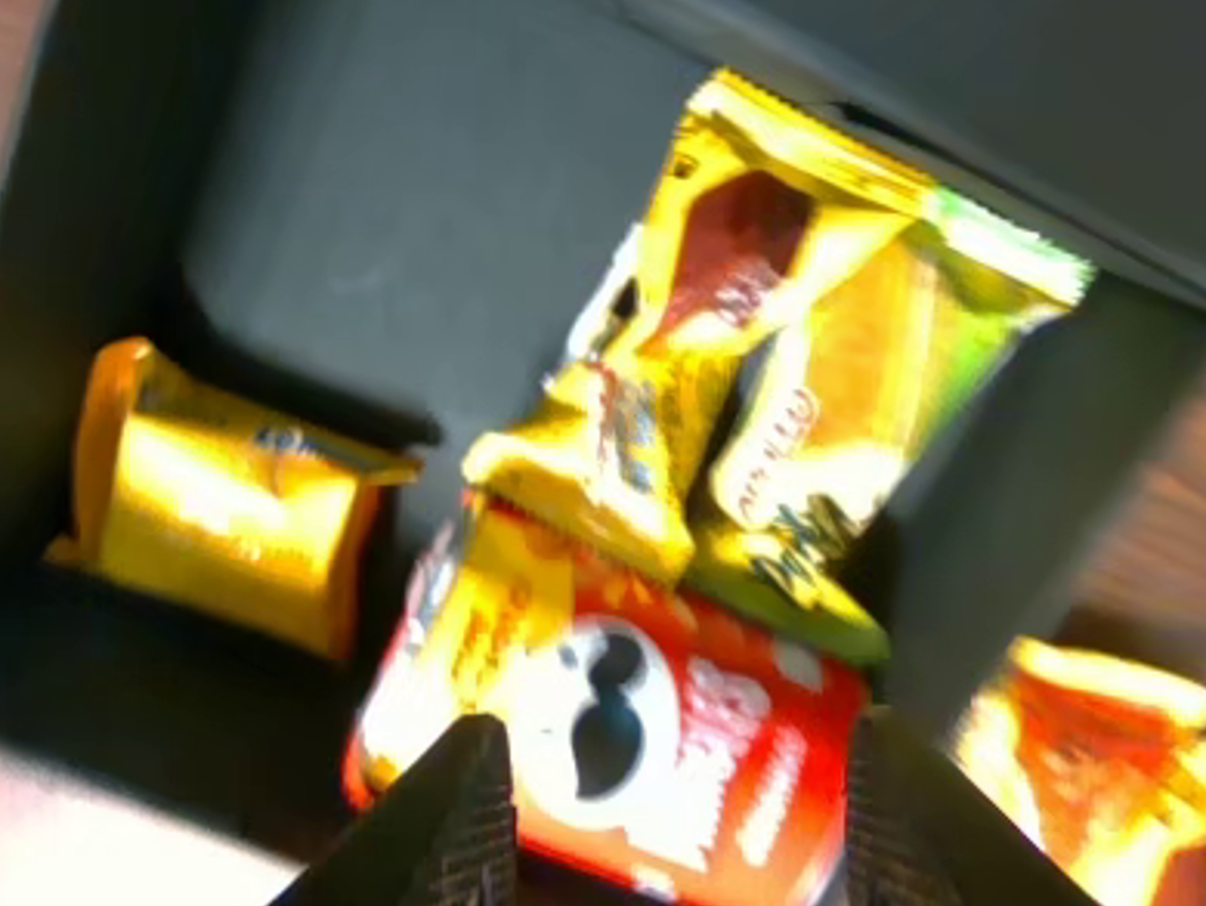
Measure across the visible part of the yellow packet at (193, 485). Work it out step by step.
Real span ≈ 6.8 cm
Edge pixels: (78, 441), (358, 549)
Apparent span = √((358 - 78)² + (549 - 441)²) = 300 px
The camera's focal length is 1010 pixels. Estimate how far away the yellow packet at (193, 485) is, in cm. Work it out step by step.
Distance from the camera = focal length × real span / apparent span = 1010 × 6.8 / 300 = 22.9 cm
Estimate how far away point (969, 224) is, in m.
0.21
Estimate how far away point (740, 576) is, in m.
0.23
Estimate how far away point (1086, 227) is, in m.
0.16
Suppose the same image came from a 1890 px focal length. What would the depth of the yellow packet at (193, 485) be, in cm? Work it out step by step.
Distance from the camera = focal length × real span / apparent span = 1890 × 6.8 / 300 = 42.8 cm
